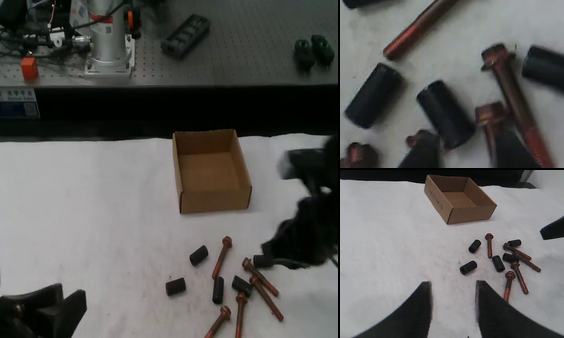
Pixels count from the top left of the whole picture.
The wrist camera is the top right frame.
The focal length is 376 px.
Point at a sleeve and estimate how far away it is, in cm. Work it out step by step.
Pixel: (444, 112)
Edge pixels: (429, 84), (463, 143)
Size in the image = √((463 - 429)² + (143 - 84)²) = 68 px
Actual size ≈ 3.7 cm
Depth = focal length · actual size / size in the image = 376 · 3.7 / 68 = 20.5 cm
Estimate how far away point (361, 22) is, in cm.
24.2
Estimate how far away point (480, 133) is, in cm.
20.6
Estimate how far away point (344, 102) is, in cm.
23.4
